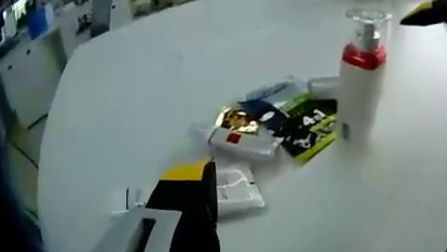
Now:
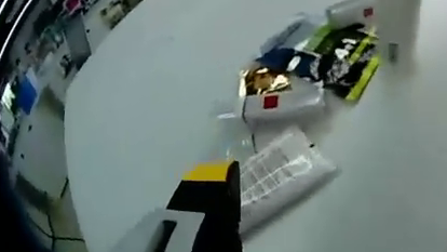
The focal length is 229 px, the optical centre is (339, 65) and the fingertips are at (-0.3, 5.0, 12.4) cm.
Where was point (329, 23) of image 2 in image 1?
[309, 93]
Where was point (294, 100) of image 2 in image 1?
[252, 143]
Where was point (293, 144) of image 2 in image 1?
[237, 175]
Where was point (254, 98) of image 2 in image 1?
[223, 131]
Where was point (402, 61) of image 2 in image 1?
[354, 141]
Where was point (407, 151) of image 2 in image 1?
[330, 216]
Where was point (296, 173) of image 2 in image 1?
[230, 199]
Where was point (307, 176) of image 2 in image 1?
[234, 205]
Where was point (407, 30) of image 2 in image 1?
[361, 117]
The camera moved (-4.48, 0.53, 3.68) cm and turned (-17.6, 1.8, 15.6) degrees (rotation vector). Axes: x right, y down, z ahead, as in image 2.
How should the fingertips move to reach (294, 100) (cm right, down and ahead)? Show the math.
In image 1: (252, 143)
Lens distortion: too large to triangulate
Depth ≈ 20.9 cm
Right of the camera = (x - centre x) × depth / focal length = (294 - 339) × 20.9 / 229 = -4.1 cm
Down from the camera = (y - centre y) × depth / focal length = (100 - 65) × 20.9 / 229 = 3.2 cm
Offset = (right, down, depth) - fingertips = (-4.1, 3.2, 20.9) - (-0.3, 5.0, 12.4) = (-3.8, -1.8, 8.5) cm
Is that point where the fingertips would close? no
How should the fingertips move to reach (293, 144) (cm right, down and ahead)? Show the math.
In image 1: (237, 175)
Lens distortion: too large to triangulate
Depth ≈ 19.5 cm
Right of the camera ≈ -4.2 cm
Down from the camera ≈ 7.1 cm
Offset = (right, down, depth) - fingertips = (-4.2, 7.1, 19.5) - (-0.3, 5.0, 12.4) = (-3.9, 2.1, 7.1) cm
Is that point where the fingertips would close? no
